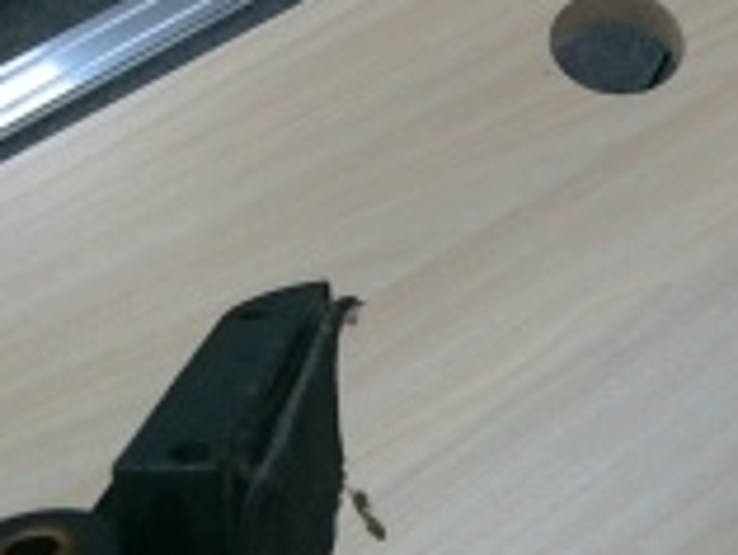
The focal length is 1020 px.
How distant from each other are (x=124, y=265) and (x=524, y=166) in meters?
0.136

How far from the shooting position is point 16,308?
0.342 metres

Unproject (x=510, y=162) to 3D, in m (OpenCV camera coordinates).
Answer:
(0.049, -0.039, 0.348)

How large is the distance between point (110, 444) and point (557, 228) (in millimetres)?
154

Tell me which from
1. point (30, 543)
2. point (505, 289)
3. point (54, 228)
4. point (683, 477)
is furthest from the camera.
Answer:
point (54, 228)

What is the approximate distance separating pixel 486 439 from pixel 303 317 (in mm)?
217

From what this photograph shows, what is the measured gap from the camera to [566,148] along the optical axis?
1.141 feet

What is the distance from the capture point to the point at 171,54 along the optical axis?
120.1cm

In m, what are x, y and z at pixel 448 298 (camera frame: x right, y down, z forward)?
(0.026, 0.007, 0.326)

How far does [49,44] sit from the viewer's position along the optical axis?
3.930 ft

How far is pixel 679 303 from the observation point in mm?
317

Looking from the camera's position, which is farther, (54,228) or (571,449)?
(54,228)

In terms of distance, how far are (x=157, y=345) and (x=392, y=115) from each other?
11.2 cm

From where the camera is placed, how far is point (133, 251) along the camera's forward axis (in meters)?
0.347

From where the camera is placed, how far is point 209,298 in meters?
0.336

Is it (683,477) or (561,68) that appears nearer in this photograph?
(683,477)

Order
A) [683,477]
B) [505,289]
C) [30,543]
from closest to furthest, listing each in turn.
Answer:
[30,543] < [683,477] < [505,289]

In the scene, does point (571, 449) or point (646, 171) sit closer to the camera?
point (571, 449)

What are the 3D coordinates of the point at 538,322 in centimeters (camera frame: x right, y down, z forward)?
(5.4, 1.4, 31.9)

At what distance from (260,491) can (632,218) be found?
10.86 inches

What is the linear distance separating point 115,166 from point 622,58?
18.6 centimetres

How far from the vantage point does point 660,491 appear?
29.0 cm

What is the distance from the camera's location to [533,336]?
317mm
